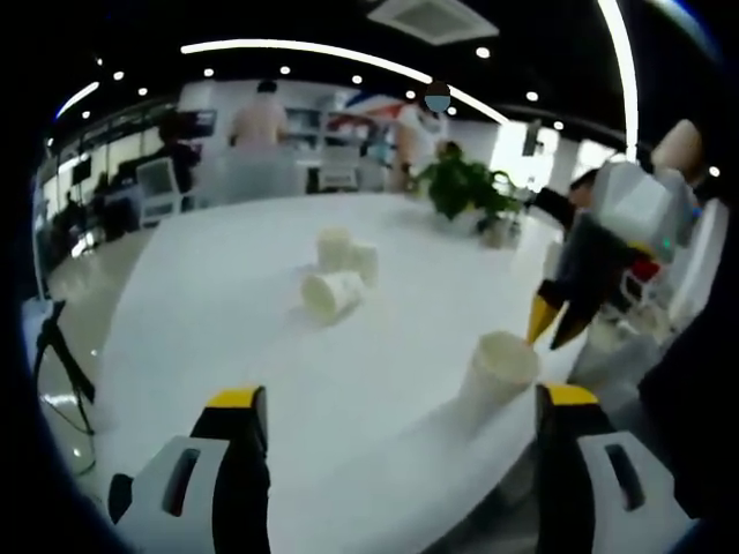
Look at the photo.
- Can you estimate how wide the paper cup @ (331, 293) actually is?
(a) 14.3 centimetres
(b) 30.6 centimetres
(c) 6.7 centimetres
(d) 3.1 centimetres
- c
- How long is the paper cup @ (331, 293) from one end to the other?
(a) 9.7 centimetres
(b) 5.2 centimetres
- a
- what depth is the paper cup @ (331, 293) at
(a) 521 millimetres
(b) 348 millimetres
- b
